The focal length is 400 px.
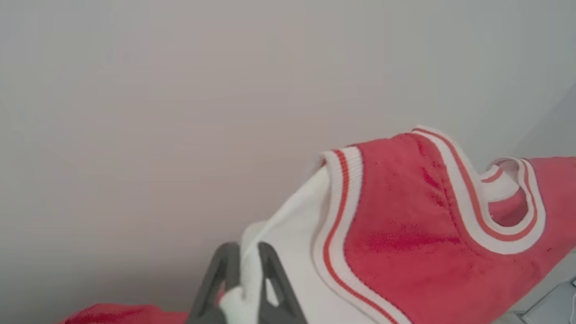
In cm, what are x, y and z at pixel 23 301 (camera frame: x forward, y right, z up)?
(38.5, -27.5, -14.4)

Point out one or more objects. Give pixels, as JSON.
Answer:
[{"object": "garment", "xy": [423, 231]}]

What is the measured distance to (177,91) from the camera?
1.113 ft

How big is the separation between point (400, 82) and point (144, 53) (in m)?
0.26

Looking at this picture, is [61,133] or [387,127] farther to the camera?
[387,127]

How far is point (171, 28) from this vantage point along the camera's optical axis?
0.31 metres

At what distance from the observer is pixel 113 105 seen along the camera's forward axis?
0.32 m

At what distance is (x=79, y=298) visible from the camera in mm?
413

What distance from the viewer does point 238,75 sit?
1.165 ft

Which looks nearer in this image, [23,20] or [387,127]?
[23,20]

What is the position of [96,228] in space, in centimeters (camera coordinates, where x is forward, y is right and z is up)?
(37.9, -18.9, -6.5)

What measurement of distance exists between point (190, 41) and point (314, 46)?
112mm

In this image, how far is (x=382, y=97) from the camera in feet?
1.44

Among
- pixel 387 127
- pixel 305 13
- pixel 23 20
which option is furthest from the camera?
pixel 387 127

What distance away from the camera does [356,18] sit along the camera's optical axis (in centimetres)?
37.3

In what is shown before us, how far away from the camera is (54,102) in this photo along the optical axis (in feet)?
0.99

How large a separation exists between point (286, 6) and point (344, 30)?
0.206 feet

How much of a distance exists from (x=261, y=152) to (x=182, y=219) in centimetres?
11.0
